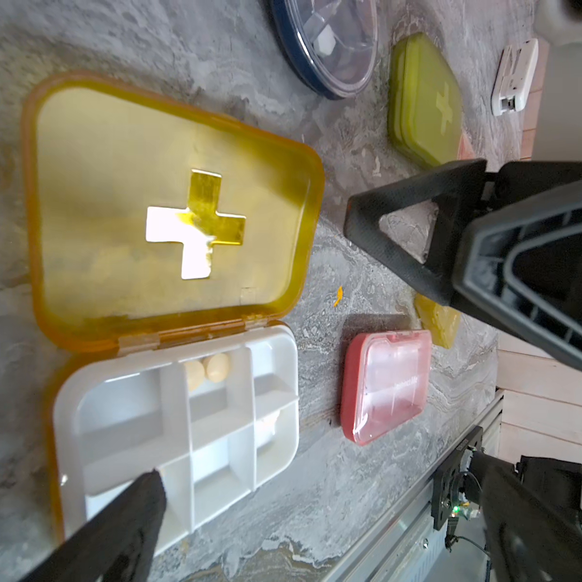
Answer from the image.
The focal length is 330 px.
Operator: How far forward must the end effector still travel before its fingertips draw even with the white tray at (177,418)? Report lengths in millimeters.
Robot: ~24 millimeters
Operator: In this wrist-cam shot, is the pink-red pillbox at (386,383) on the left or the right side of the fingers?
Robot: right
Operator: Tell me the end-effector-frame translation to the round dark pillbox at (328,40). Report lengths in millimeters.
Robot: 3 millimeters right; 120 millimeters up; 127 millimeters forward
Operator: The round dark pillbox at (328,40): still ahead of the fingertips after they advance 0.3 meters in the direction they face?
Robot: no
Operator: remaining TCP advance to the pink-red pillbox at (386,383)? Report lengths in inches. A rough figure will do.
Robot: ~4 inches
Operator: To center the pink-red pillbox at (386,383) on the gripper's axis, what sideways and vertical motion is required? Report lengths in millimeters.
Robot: 43 millimeters right; 57 millimeters down
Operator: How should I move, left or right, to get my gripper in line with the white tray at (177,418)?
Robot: left
